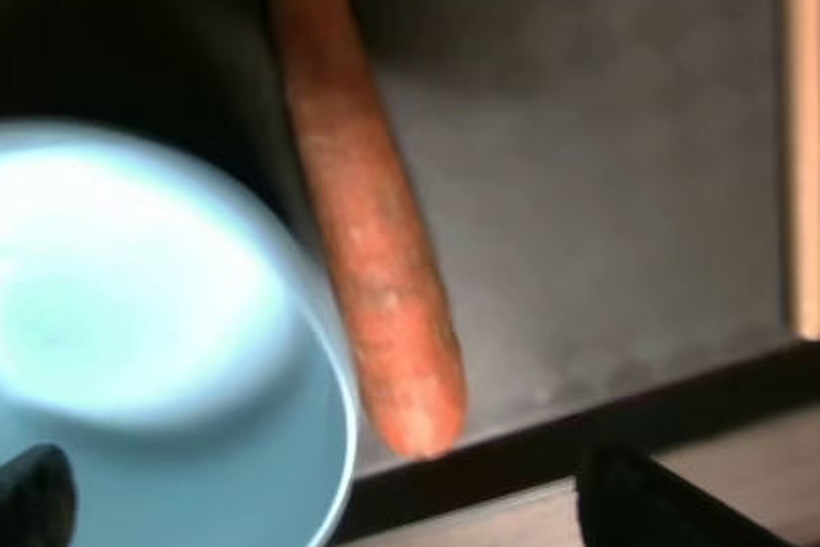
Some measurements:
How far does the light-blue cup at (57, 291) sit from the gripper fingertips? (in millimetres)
105 mm

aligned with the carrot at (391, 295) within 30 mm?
yes

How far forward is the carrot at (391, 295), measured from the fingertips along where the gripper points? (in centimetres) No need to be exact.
6 cm

